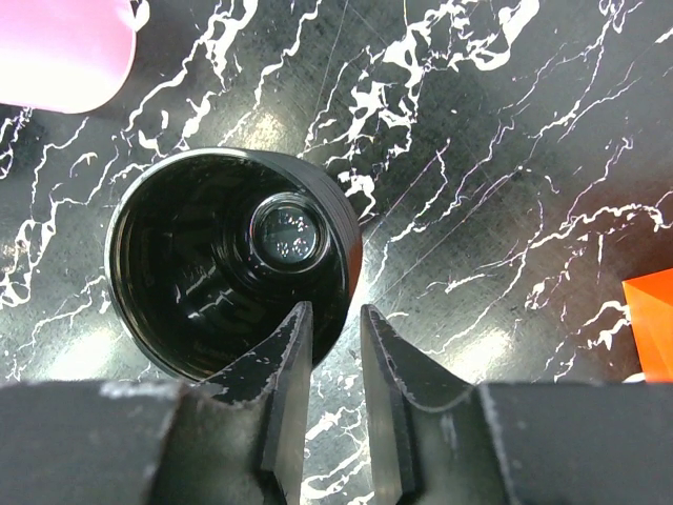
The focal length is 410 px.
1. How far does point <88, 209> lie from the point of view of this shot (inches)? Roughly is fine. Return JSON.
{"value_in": 12}
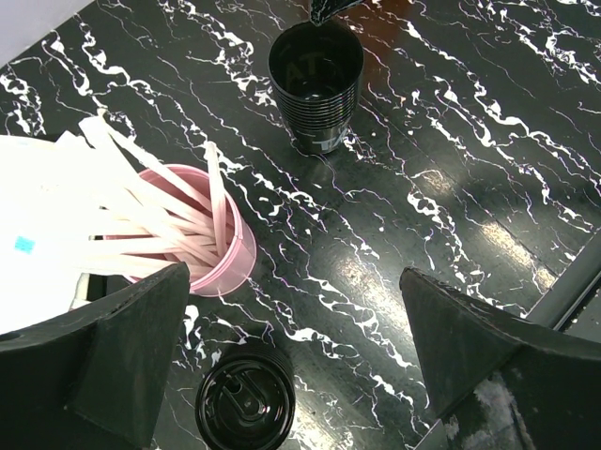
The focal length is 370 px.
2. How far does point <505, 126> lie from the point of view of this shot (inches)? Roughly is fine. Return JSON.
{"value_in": 19}
